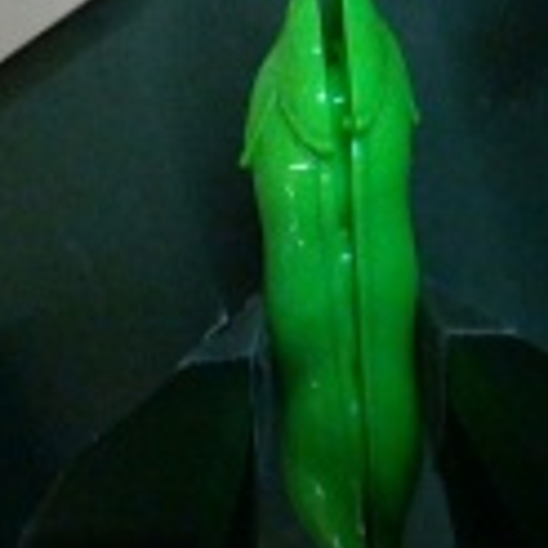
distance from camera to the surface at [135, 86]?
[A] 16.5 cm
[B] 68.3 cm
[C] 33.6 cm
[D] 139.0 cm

[A] 16.5 cm

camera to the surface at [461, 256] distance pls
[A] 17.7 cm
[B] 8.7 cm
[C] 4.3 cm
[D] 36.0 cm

[A] 17.7 cm

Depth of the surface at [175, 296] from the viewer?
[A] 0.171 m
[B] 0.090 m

[A] 0.171 m

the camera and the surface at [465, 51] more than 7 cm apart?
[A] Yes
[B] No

[A] Yes

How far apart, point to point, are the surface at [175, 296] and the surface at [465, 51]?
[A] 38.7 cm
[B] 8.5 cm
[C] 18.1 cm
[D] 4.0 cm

[B] 8.5 cm

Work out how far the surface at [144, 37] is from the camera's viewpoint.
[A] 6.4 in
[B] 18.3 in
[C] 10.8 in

[A] 6.4 in

